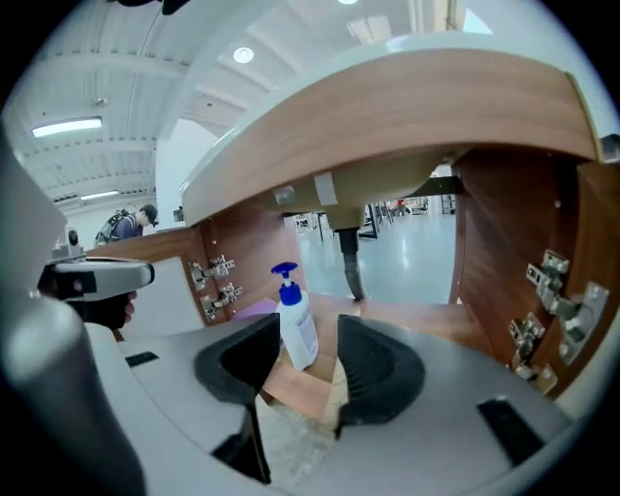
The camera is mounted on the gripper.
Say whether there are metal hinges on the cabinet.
Yes, there are.
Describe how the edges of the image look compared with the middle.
The view is strongly curved like a fisheye lens, with the corners dark.
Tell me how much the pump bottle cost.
Can't tell from the photo.
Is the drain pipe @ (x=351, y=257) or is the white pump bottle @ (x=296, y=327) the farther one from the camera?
drain pipe
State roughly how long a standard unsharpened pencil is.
About 19 centimetres.
